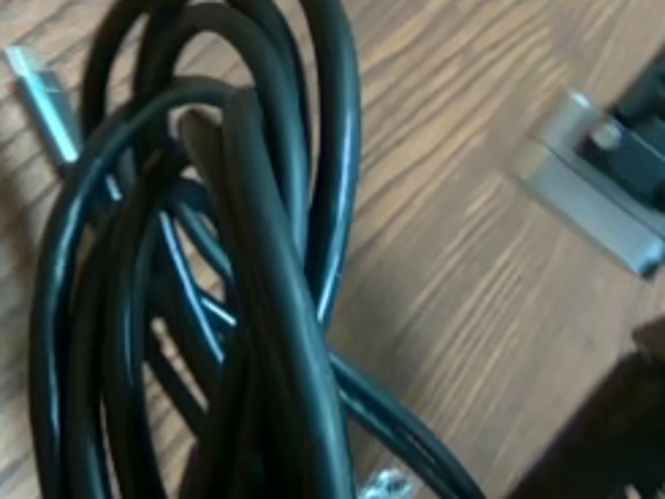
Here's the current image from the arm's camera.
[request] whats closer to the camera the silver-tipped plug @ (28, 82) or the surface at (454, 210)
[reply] Pretty sure it's the silver-tipped plug @ (28, 82).
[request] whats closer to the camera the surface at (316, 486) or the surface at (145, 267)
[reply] Pretty sure it's the surface at (316, 486).
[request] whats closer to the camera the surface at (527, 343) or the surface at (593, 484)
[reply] Pretty sure it's the surface at (593, 484).
